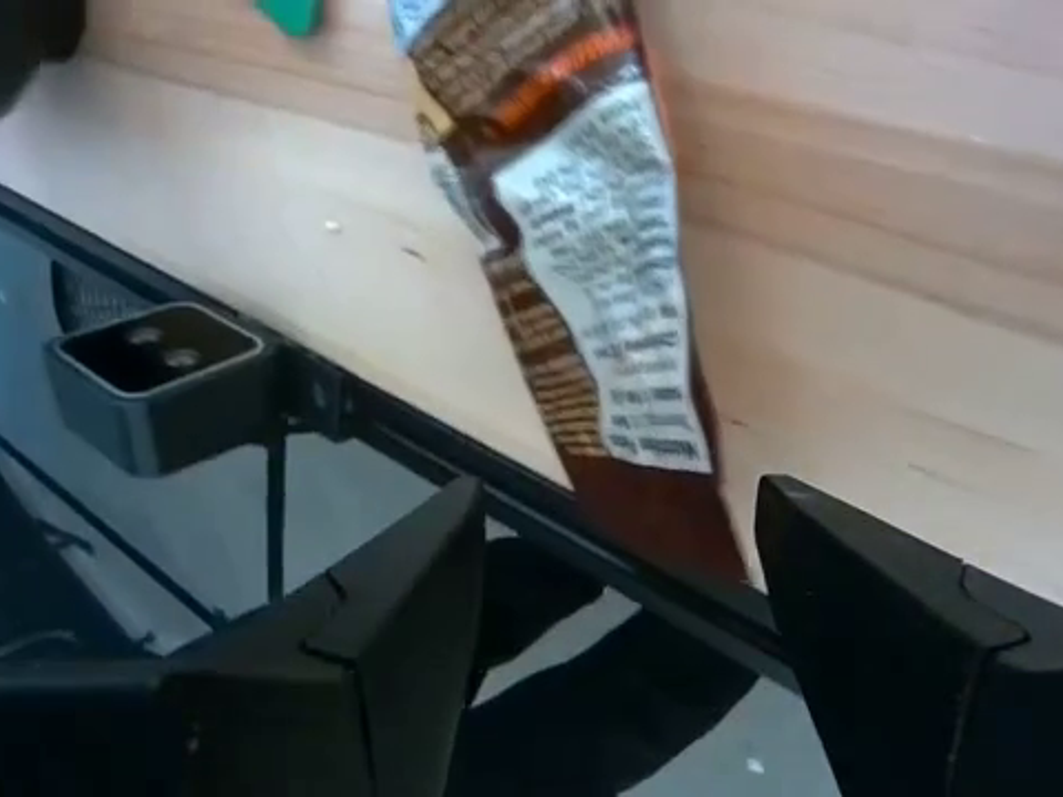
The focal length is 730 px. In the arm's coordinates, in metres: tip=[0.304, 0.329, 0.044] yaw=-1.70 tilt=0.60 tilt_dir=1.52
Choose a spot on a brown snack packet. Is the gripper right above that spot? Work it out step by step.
Brown snack packet: at (539, 120)
Where the gripper would land: (684, 475)
Offset right in the image ≈ -0.033 m
Offset up in the image ≈ 0.054 m
Image right, in the arm's axes = (cos(yaw), sin(yaw)) = (cos(-1.70), sin(-1.70)) = (-0.129, -0.992)
Image up, in the arm's axes = (-sin(yaw), cos(yaw)) = (0.992, -0.129)
Move = offset right × image right + offset up × image up = -0.033 × (-0.129, -0.992) + 0.054 × (0.992, -0.129) = (0.058, 0.026) m
Target = tip + move = (0.304, 0.329) + (0.058, 0.026) = (0.362, 0.355) m
Distance to move = √(0.058² + 0.026²) = 0.064 m
Lined up (within 0.02 m)? 0.064 ≥ 0.02, so no
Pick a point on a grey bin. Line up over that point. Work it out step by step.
Grey bin: at (164, 375)
Where the gripper would land: (684, 475)
Offset right in the image ≈ -0.147 m
Offset up in the image ≈ -0.011 m (measured in the arm's xy plane; from this camera angle, the point appears above the landing spot)
Image right, in the arm's axes = (cos(yaw), sin(yaw)) = (cos(-1.70), sin(-1.70)) = (-0.129, -0.992)
Image up, in the arm's axes = (-sin(yaw), cos(yaw)) = (0.992, -0.129)
Move = offset right × image right + offset up × image up = -0.147 × (-0.129, -0.992) + (-0.011) × (0.992, -0.129) = (0.008, 0.147) m
Target = tip + move = (0.304, 0.329) + (0.008, 0.147) = (0.312, 0.476) m
Distance to move = √(0.008² + 0.147²) = 0.147 m
Already lined up (within 0.02 m)? 0.147 ≥ 0.02, so no
